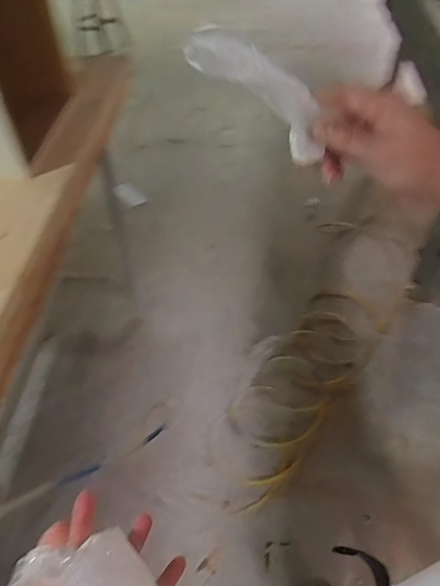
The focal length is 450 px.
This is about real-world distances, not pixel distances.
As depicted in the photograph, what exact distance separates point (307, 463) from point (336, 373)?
1.147ft

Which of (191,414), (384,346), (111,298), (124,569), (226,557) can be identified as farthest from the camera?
(111,298)

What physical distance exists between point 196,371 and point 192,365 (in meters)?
0.03

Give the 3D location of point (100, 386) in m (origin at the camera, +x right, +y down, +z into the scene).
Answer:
(-0.416, 0.326, 1.560)

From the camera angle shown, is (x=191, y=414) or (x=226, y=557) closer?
(x=226, y=557)

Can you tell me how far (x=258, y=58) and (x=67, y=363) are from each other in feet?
4.81

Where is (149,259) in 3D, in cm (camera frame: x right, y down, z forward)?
(-28.3, -13.2, 179.0)

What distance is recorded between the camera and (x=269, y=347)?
1.68 meters

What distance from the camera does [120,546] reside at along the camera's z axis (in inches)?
14.11

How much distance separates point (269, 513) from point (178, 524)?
0.870 ft

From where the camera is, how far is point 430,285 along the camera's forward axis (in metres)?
1.75

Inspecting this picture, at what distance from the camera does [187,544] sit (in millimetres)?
1279

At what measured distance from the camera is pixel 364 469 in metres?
1.37

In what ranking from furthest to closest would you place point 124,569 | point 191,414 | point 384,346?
point 384,346
point 191,414
point 124,569

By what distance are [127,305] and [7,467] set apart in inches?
29.25

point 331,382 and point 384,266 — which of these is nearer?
point 331,382

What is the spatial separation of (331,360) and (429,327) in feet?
1.84

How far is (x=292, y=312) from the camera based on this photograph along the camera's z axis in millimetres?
1692

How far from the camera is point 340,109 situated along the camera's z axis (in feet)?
1.04

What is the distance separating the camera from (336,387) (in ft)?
5.07

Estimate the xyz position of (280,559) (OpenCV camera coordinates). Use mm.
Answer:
(163, 713, 1201)

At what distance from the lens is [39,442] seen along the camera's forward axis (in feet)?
4.66

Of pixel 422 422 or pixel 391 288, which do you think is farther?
pixel 391 288
